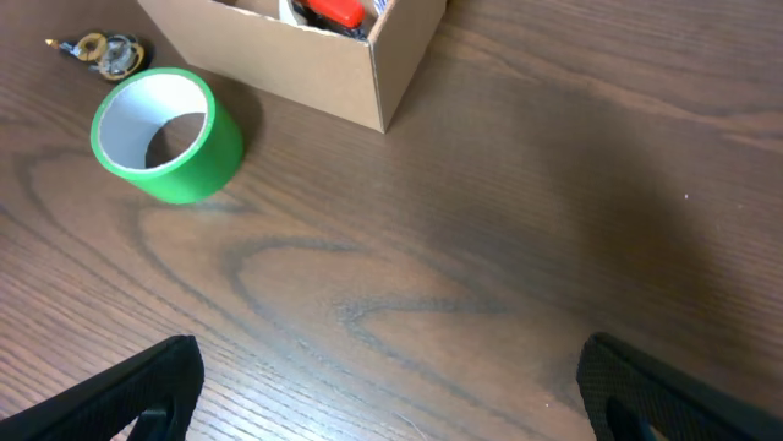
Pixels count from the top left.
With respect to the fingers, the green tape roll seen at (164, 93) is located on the left.
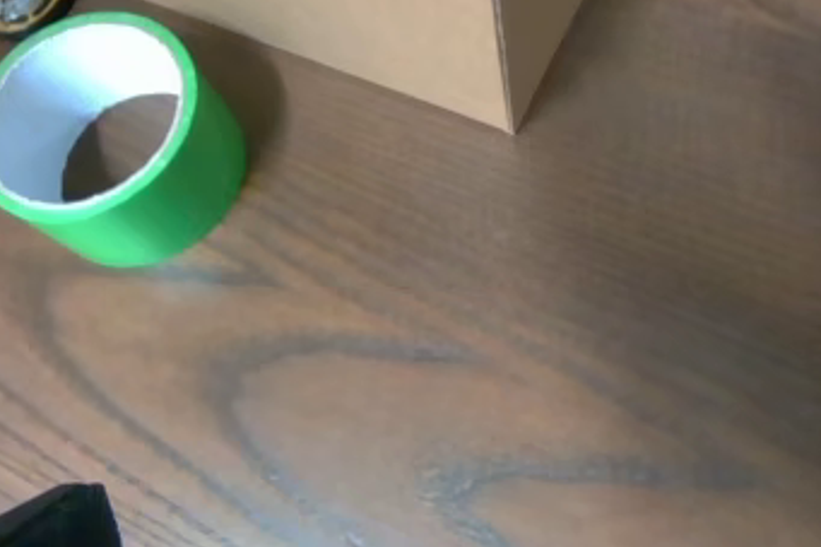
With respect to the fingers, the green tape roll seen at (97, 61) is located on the left.
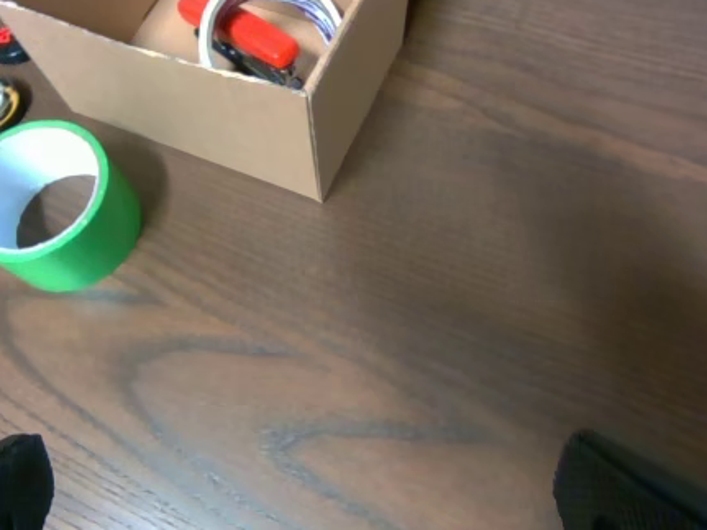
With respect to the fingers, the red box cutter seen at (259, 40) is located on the left.
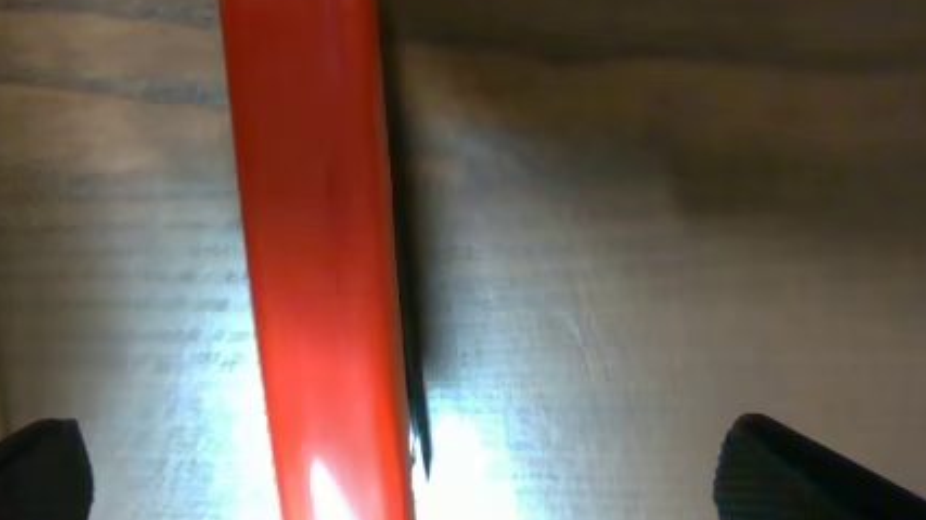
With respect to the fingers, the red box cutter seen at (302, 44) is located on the left.
